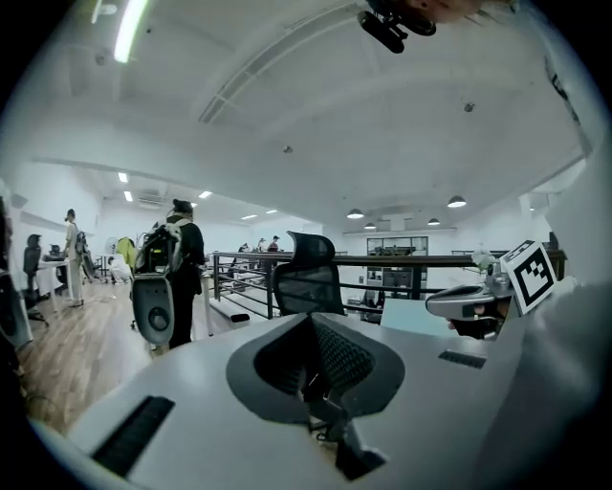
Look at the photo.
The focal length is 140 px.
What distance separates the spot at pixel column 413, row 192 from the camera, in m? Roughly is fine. 4.0 meters
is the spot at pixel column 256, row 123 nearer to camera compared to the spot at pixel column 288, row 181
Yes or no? yes
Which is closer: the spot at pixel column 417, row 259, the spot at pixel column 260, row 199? the spot at pixel column 417, row 259
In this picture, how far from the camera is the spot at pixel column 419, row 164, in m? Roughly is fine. 2.8 meters
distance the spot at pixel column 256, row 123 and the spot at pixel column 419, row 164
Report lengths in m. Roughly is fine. 3.8 meters
